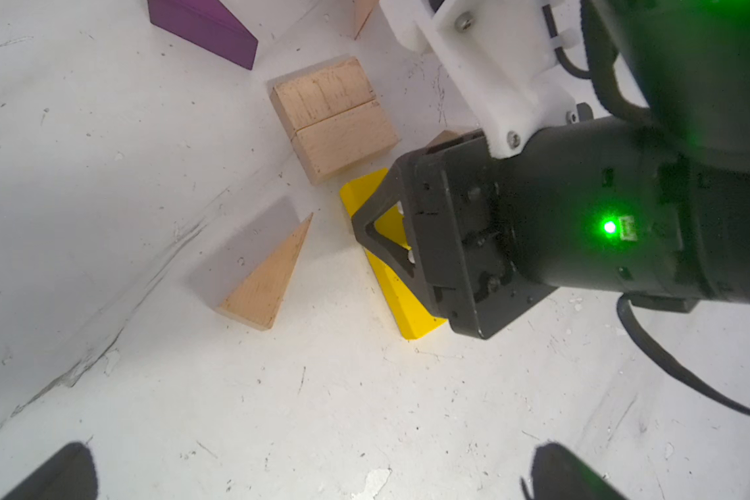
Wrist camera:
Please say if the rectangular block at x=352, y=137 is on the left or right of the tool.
Right.
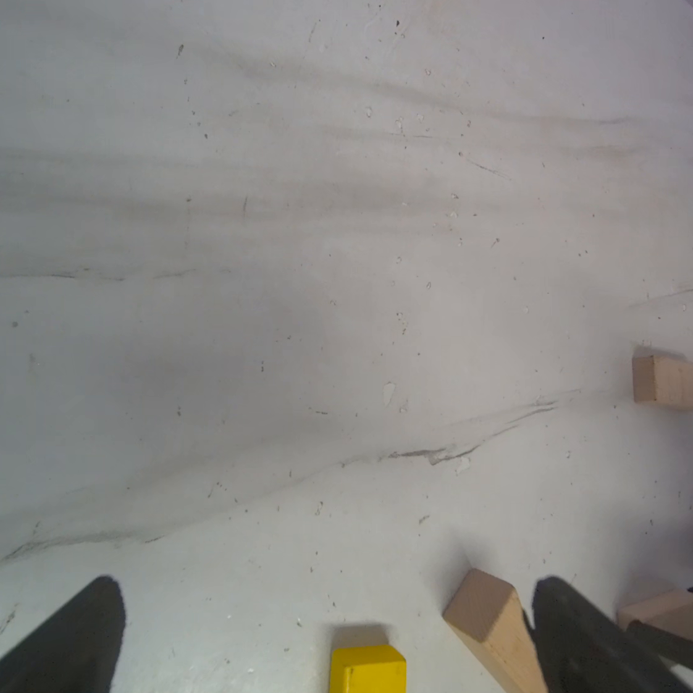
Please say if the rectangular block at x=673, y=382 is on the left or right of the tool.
Right.
